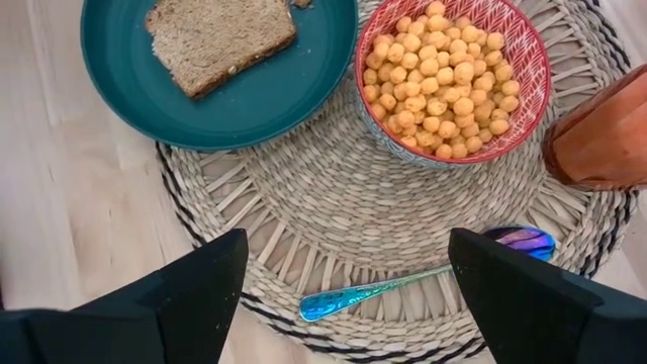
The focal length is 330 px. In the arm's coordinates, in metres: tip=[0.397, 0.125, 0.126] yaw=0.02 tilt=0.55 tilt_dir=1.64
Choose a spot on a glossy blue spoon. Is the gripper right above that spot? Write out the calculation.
Glossy blue spoon: pixel (424, 275)
Where the gripper would land: (341, 243)
Error right in the image ≈ 0.058 m
Error up in the image ≈ -0.021 m
Image right, in the arm's axes = (cos(yaw), sin(yaw)) = (cos(0.02), sin(0.02)) = (1.000, 0.020)
Image up, in the arm's axes = (-sin(yaw), cos(yaw)) = (-0.020, 1.000)
Move = error right · image right + error up · image up = 0.058 · (1.000, 0.020) + (-0.021) · (-0.020, 1.000) = (0.058, -0.020) m
Goal = tip + move = (0.397, 0.125) + (0.058, -0.020) = (0.455, 0.105) m
Length of the move = √(0.058² + (-0.020)²) = 0.061 m
Lined up (within 0.02 m)? 0.061 ≥ 0.02, so no
